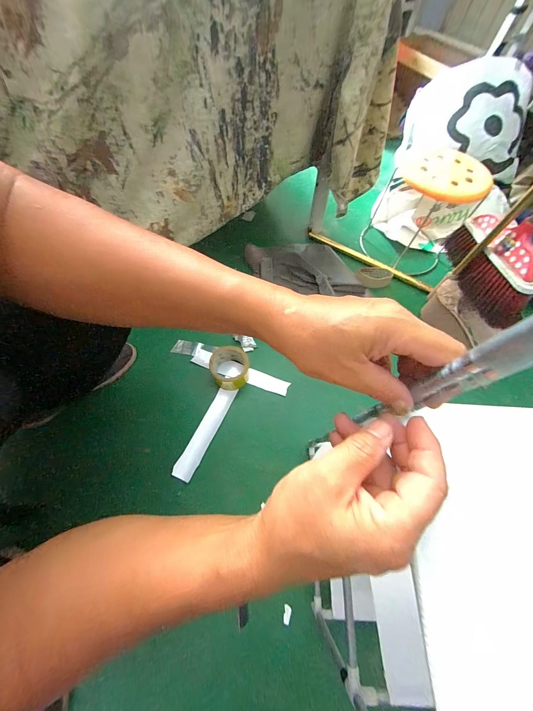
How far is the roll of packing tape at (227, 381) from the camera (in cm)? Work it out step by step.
Edge pixels: (229, 346), (229, 390)
Physical span: about 11.1 cm
Apparent span = 390 - 346 = 44 px
Focal length: about 250 px
Depth = focal length * physical span / apparent span = 250 * 11.1 / 44 = 63.1 cm
